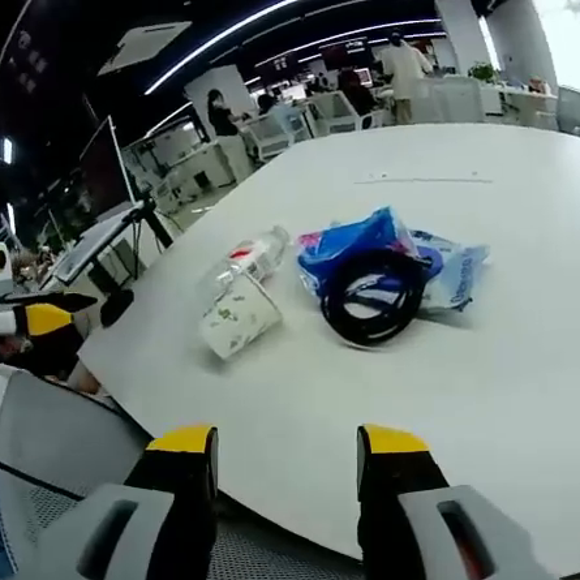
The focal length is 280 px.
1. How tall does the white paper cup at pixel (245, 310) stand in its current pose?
2.4 in.
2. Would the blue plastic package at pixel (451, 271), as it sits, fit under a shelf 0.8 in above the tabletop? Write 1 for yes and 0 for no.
0
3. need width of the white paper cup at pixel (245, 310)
3.2 in.
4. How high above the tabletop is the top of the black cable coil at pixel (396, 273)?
1.2 in.
